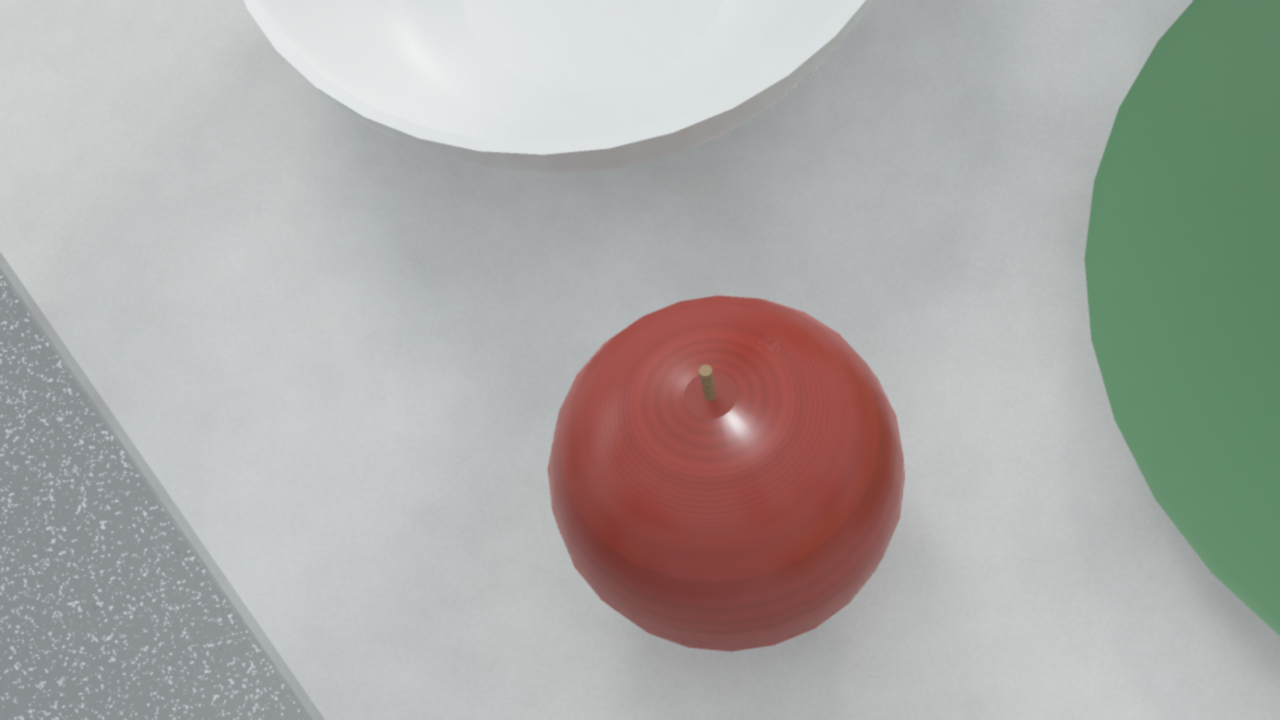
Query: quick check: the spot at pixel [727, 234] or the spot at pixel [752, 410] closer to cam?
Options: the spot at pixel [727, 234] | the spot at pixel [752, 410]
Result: the spot at pixel [752, 410]
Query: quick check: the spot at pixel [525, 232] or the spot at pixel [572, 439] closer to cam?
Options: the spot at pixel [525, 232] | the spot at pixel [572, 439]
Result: the spot at pixel [572, 439]
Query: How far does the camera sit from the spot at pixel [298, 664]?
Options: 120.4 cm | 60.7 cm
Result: 60.7 cm
